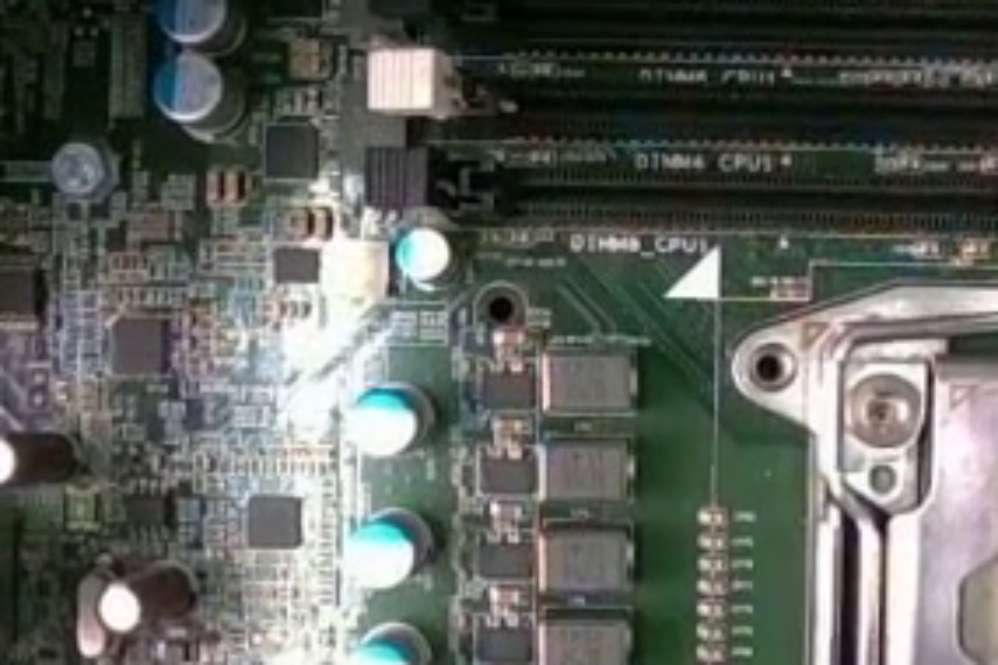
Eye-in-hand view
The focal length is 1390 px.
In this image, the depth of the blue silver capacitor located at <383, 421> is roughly 16 centimetres.
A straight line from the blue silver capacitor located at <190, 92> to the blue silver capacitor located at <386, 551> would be 6 centimetres long.
